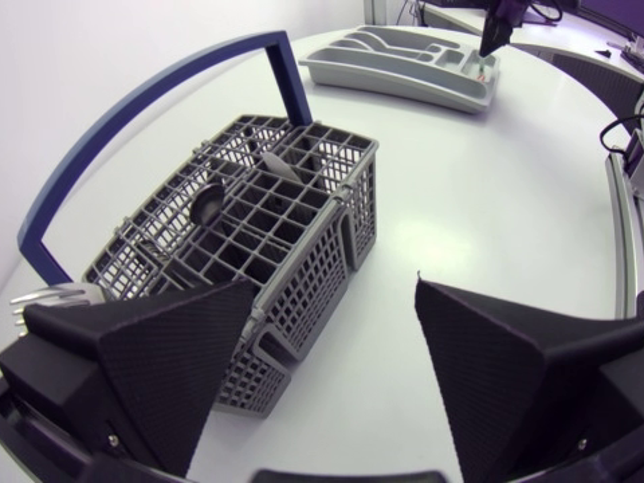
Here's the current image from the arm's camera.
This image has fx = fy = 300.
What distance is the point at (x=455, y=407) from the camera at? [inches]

Approximately 2.8in

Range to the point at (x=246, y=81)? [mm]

Approximately 617mm

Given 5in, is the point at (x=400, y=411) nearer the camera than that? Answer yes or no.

No

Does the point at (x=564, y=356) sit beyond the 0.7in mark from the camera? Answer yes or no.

Yes

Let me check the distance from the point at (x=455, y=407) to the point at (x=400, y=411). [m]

Approximately 0.167m

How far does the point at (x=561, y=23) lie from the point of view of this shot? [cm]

Approximately 90.1cm

